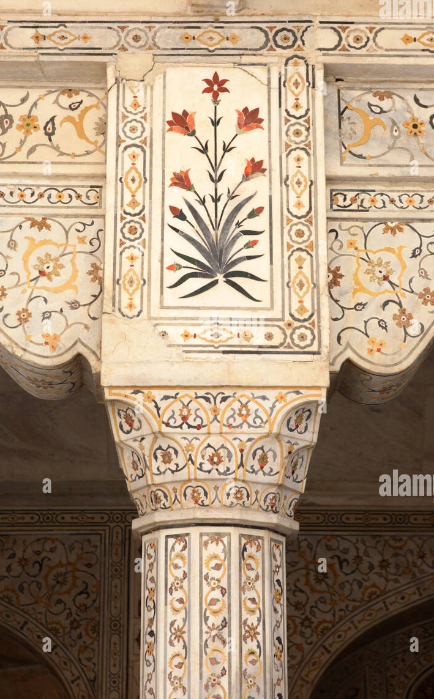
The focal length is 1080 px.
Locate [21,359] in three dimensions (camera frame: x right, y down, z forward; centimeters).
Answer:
(-55, 3, 307)

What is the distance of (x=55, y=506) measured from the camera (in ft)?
17.4

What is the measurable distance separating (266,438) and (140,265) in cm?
61

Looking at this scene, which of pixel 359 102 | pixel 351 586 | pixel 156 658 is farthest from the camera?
pixel 351 586

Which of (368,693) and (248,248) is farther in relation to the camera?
(368,693)

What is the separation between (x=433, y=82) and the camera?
3375 mm

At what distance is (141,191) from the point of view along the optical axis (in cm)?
318

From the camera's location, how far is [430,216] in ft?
10.6

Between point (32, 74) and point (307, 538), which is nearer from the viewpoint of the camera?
point (32, 74)

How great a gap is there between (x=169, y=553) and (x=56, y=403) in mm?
2333

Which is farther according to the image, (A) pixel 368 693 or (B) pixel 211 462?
(A) pixel 368 693

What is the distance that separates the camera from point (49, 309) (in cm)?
313

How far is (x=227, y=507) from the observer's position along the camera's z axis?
2.95m

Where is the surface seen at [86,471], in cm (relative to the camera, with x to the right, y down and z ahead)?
(-64, 60, 533)

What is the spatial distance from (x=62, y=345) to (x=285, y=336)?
2.09 feet

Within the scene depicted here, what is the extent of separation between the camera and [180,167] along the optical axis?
3204mm

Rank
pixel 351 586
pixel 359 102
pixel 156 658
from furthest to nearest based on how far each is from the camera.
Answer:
pixel 351 586, pixel 359 102, pixel 156 658

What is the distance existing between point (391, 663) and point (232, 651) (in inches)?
110

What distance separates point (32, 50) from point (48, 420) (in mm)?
2312

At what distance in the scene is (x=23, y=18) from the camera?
3358mm

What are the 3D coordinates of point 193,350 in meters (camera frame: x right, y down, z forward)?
(-0.07, 0.00, 3.02)

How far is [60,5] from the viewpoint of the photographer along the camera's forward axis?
3388 millimetres

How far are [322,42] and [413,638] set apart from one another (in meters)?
3.19
